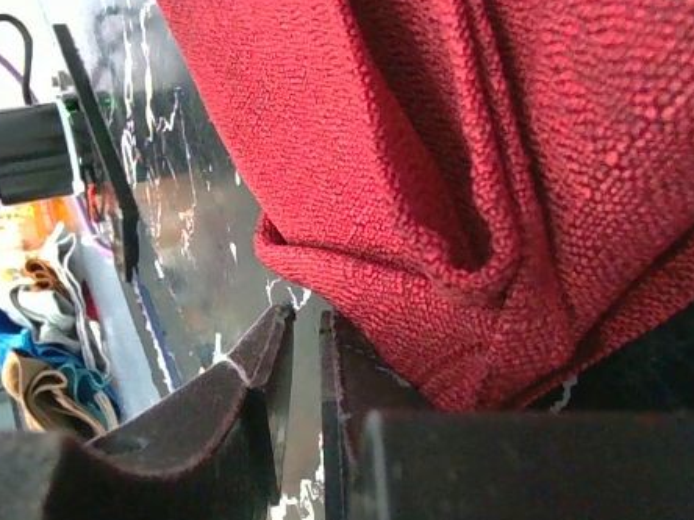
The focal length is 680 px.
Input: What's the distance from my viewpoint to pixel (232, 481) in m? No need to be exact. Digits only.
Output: 0.08
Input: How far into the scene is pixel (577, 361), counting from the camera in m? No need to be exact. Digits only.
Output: 0.09
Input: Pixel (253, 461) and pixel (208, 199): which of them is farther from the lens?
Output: pixel (208, 199)
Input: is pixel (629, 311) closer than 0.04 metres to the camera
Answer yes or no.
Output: no
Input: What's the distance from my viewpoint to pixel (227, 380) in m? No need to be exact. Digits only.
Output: 0.10
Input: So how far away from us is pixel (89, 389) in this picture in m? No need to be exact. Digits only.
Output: 0.68
